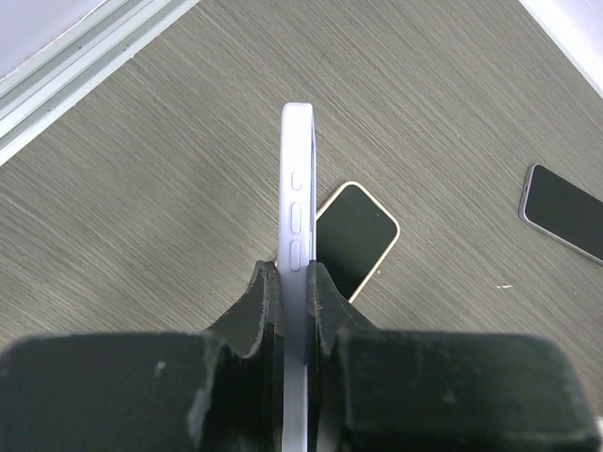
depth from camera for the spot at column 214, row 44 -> Close to 0.334 meters.
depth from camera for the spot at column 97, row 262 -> Close to 0.279 meters.
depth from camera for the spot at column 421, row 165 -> Close to 0.391 meters.
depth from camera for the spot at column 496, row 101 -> Close to 0.441 meters.
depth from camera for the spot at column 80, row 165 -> Close to 0.284 meters.
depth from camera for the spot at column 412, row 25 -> Close to 0.415 meters.
